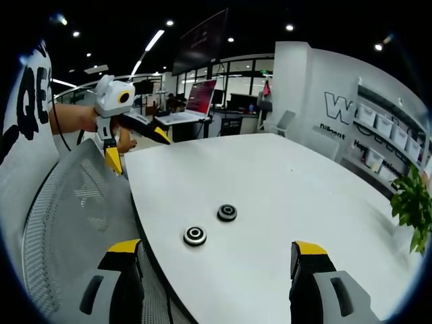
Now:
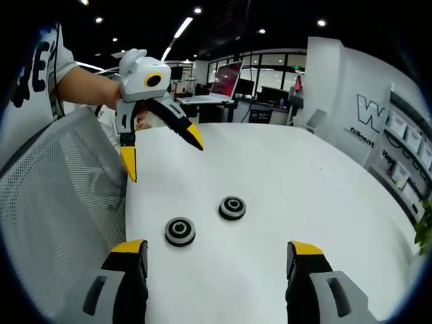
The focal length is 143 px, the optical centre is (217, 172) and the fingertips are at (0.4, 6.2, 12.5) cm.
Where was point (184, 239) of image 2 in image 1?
[199, 240]
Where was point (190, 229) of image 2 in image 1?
[203, 233]
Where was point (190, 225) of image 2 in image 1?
[202, 230]
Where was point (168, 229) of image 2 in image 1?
[186, 234]
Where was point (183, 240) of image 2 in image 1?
[198, 241]
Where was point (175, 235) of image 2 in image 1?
[192, 237]
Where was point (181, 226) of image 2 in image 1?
[196, 231]
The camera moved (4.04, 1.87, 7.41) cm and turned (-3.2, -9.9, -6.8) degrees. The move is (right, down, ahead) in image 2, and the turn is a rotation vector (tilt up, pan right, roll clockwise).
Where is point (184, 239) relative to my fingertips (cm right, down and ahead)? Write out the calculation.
Match in image 1: (199, 240)
Lens distortion: small
Without the rotation = (199, 240) rotated by (3.2, 9.9, 6.8) degrees = (217, 229)
Shift in x = 217 − 184 = 33 px
Pixels from centre = 217 − 217 = 0 px
Depth = (focal length × move right − pixels from centre × move ahead) / shift = (143 × 4.04 − 0 × 7.41) / 33 = (577.72 − 0) / 33 = 577.72 / 33 = 17.5 cm
Right of the camera ≈ -4.4 cm
Down from the camera ≈ 9.1 cm
From the fingertips = (right, down, depth) − fingertips = (-4.4, 9.1, 17.5) − (0.4, 6.2, 12.5) = (-4.8, 2.9, 5.0) cm
Between the fingers? no
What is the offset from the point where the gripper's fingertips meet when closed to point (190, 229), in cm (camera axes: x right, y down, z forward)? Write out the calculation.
Match in image 1: (203, 233)
Lens distortion: small
Without the rotation = (203, 233) rotated by (3.2, 9.9, 6.8) degrees = (221, 223)
Shift in x = 221 − 190 = 31 px
Pixels from centre = 221 − 217 = 4 px
Depth = (focal length × move right − pixels from centre × move ahead) / shift = (143 × 4.04 − 4 × 7.41) / 31 = (577.72 − 29.64) / 31 = 548.08 / 31 = 17.7 cm
Right of the camera ≈ -3.5 cm
Down from the camera ≈ 7.6 cm
From the fingertips = (right, down, depth) − fingertips = (-3.5, 7.6, 17.7) − (0.4, 6.2, 12.5) = (-3.9, 1.4, 5.2) cm
Between the fingers? no
